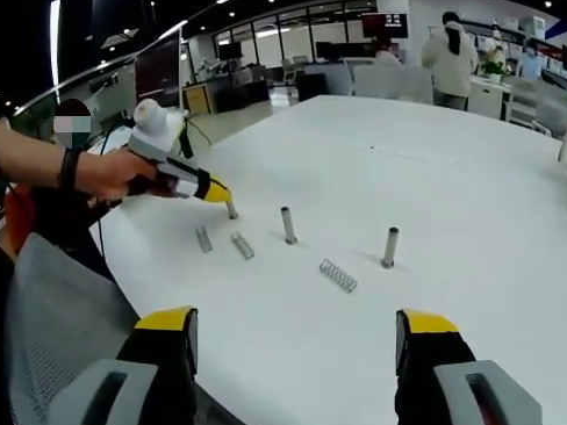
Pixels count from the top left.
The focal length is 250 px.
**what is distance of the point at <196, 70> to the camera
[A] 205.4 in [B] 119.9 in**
A

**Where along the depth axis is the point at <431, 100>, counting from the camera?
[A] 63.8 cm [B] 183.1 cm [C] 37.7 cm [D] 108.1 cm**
D

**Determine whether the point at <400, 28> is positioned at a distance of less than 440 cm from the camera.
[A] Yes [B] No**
A

